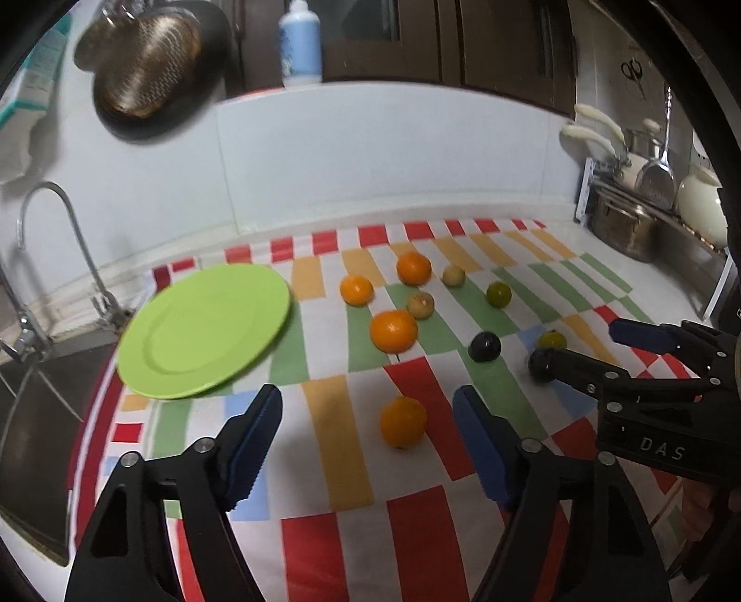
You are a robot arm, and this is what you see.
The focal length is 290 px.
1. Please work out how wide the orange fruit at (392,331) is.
4.0 cm
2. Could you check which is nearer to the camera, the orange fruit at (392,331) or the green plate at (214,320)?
the orange fruit
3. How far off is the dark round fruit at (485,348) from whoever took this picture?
22.3 cm
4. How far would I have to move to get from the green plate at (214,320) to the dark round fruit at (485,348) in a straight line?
27.9 cm
